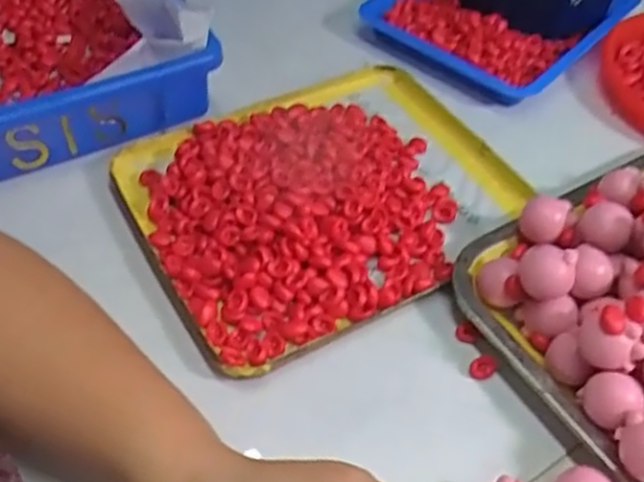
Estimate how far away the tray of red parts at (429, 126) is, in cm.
49.6
